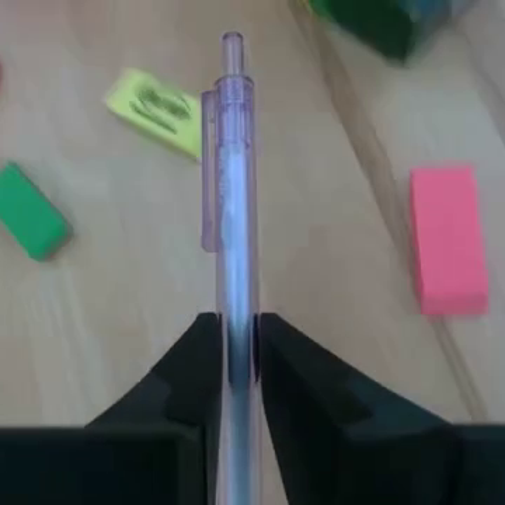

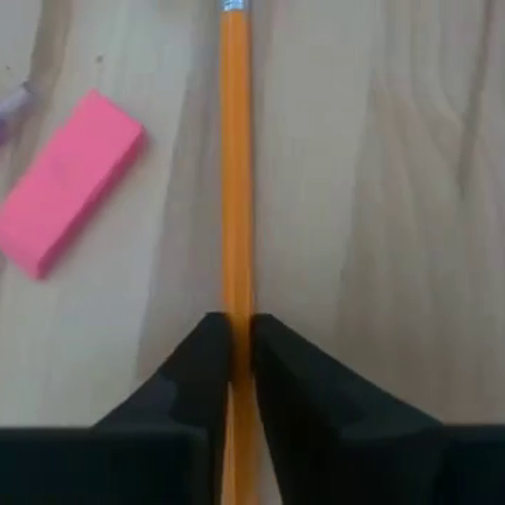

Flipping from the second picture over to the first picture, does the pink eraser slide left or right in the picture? right
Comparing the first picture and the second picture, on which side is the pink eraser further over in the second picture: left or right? left
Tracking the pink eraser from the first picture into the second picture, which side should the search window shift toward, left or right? left
